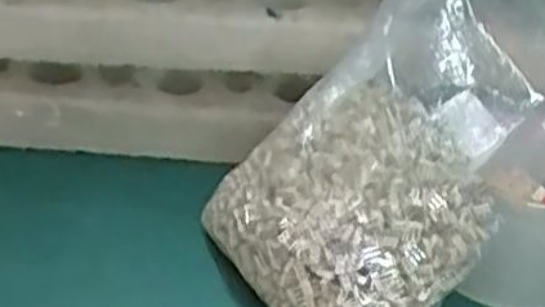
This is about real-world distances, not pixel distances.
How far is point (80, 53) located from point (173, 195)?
91mm

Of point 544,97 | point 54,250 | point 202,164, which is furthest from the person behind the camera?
point 202,164

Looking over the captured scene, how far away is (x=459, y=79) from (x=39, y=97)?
0.794 feet

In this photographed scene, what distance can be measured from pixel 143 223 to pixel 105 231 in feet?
0.067

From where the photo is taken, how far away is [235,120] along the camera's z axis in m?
0.471

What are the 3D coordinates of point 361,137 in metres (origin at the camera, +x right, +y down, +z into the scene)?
(0.040, -0.007, 0.369)

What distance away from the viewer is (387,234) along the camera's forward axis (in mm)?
345

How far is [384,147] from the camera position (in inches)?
14.52

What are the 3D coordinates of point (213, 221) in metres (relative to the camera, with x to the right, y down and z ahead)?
(-0.030, 0.034, 0.413)

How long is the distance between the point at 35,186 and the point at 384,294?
0.219 meters

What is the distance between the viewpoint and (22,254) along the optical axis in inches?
16.59

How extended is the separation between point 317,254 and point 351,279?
0.70 inches

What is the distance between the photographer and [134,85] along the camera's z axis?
0.477 m

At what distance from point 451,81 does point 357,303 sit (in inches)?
3.94

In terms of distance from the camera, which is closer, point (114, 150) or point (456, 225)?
point (456, 225)

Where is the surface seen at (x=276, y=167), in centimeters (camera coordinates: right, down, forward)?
(0.2, 0.6, 36.9)

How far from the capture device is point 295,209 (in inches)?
13.79

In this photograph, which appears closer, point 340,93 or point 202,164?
point 340,93

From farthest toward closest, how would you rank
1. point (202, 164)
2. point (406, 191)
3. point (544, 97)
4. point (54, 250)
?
point (202, 164), point (54, 250), point (406, 191), point (544, 97)

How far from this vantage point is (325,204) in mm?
343

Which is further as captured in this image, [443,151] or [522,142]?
[443,151]

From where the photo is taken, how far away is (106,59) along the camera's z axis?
0.443 metres

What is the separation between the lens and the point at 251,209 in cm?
37.7
